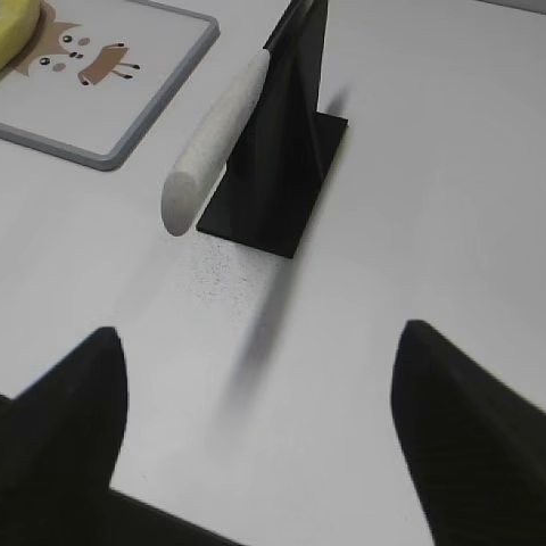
Measure the gap from the fingertips to the black knife stand located at (259, 207).
=> 0.278 m.
